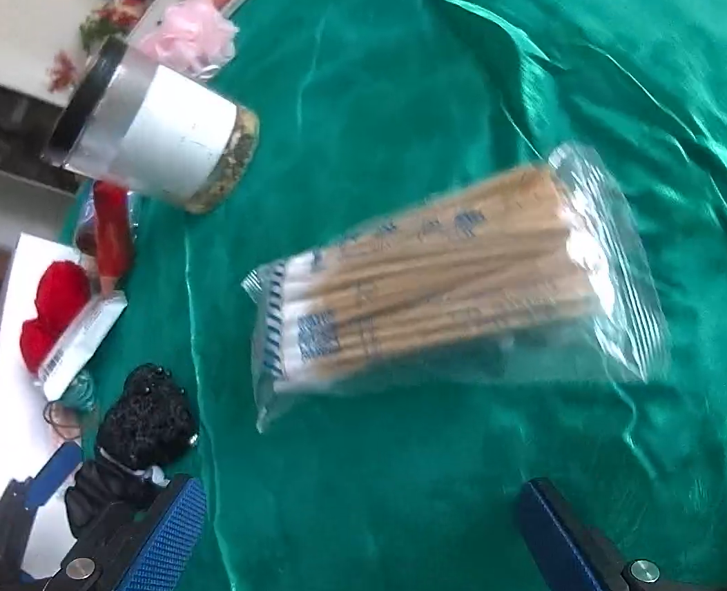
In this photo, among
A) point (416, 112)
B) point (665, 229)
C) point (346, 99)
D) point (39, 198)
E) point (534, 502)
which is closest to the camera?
point (534, 502)

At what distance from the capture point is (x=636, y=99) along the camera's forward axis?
135 millimetres

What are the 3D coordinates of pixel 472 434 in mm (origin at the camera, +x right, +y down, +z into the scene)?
(38, 48, 140)

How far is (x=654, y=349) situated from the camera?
10.7 centimetres

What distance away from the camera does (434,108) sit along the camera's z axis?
0.198 meters

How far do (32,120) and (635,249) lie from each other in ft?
11.054

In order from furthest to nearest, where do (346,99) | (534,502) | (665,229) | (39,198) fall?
1. (39,198)
2. (346,99)
3. (665,229)
4. (534,502)

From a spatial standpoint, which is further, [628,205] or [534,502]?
[628,205]

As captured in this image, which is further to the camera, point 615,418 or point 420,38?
point 420,38

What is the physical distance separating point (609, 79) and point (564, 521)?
17.0 cm

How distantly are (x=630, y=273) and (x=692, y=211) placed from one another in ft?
0.115

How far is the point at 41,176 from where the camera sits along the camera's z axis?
2.539 m

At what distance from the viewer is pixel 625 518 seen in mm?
97

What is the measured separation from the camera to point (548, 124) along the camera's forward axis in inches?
6.18

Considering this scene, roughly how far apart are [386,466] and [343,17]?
315mm

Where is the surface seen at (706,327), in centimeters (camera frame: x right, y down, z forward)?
(10.5, 0.5, 10.0)

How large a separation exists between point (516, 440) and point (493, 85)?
0.157m

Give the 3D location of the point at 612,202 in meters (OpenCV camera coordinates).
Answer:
(0.085, -0.035, 0.127)

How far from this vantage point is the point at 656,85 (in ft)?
0.429

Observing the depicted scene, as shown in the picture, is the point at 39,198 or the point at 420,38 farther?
the point at 39,198

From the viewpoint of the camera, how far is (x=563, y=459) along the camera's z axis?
0.117 meters

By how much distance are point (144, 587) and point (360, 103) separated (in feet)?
0.806

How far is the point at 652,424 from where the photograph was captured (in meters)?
0.103
